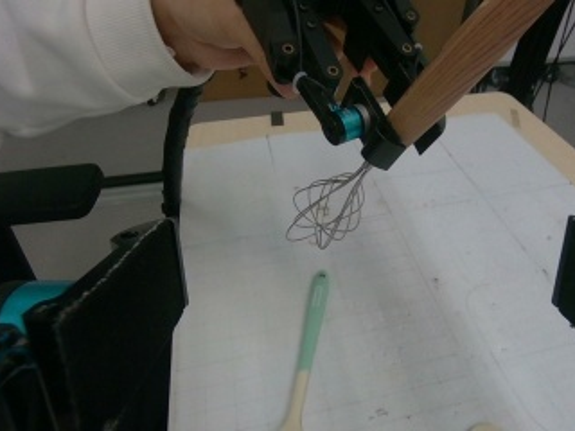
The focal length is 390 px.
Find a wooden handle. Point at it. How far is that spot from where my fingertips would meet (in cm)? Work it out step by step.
Where the fingertips would meet: at (358, 237), depth ≈ 11.2 cm
Wooden handle: at (502, 18), depth ≈ 12.6 cm
Forward = object depth − fingertip depth = 12.6 − 11.2 = 1.4 cm
Right of the fingertips ≈ 4.8 cm
Down from the fingertips ≈ -7.0 cm
Distance = √(forward² + right² + down²) = √(1.4² + 4.8² + (-7.0)²) = 8.6 cm
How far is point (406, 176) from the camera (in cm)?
52.3
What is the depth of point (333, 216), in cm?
46.7
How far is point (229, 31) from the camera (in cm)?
21.4
